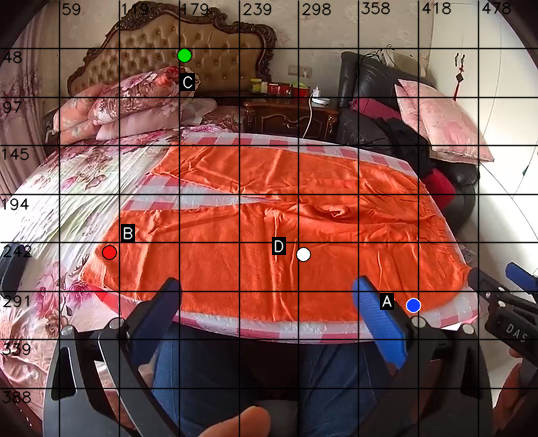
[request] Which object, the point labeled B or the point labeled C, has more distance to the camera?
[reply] The point labeled C.
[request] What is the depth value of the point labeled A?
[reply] 25.0 cm.
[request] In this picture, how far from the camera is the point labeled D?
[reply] 32.4 cm.
